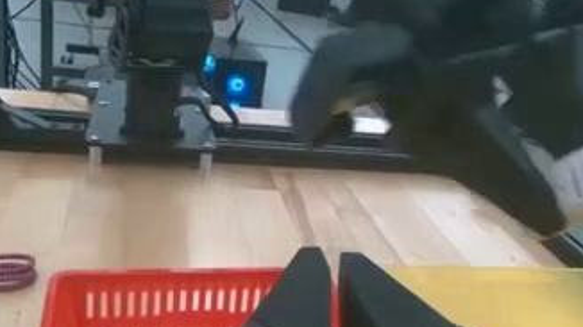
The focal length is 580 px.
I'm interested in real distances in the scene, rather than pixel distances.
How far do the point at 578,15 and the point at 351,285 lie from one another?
9.20 inches

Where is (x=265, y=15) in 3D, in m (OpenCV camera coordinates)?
(-0.179, -1.033, 4.116)

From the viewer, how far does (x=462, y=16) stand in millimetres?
259

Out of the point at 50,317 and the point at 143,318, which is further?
the point at 143,318

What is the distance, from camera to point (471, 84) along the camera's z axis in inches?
9.42

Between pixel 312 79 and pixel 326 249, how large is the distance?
277 millimetres

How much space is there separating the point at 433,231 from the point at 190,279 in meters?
0.29

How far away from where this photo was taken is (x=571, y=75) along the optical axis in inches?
10.55

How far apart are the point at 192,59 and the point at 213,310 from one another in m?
0.31

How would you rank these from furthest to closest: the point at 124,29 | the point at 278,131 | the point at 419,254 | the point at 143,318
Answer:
the point at 278,131 → the point at 124,29 → the point at 419,254 → the point at 143,318

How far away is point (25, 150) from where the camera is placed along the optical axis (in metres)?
0.57

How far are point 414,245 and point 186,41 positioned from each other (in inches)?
11.12

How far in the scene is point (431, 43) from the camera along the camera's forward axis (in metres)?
0.26

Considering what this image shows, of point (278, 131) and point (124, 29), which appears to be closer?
point (124, 29)

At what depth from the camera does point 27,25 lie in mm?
2722

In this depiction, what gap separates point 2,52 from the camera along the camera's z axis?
5.984 ft

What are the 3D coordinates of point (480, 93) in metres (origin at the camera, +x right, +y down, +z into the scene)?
(0.078, -0.029, 0.241)

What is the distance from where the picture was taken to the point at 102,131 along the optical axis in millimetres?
579

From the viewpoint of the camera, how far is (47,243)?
428mm

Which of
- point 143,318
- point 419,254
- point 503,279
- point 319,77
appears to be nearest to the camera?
point 319,77

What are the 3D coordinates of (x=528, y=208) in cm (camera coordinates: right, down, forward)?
(9.9, 1.9, 24.2)

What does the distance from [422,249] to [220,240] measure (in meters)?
0.18

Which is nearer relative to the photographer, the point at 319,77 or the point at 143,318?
the point at 319,77
